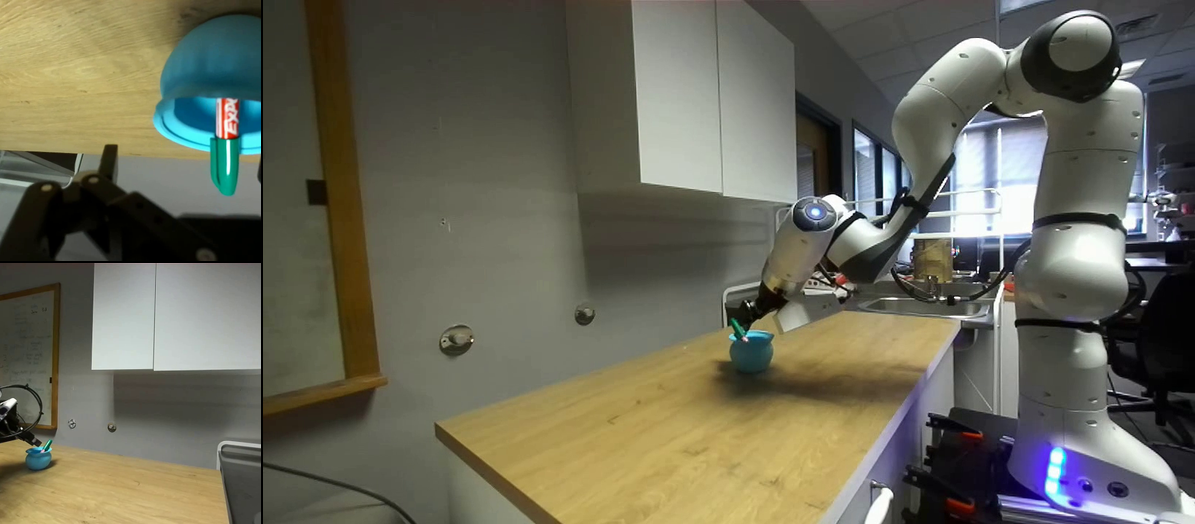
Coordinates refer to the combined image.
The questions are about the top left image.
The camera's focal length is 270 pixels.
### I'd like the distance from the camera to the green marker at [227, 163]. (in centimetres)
18.9 cm

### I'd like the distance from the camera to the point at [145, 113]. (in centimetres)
35.8 cm

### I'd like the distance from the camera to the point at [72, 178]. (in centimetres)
109.0 cm

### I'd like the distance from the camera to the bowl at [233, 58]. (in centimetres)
14.6 cm

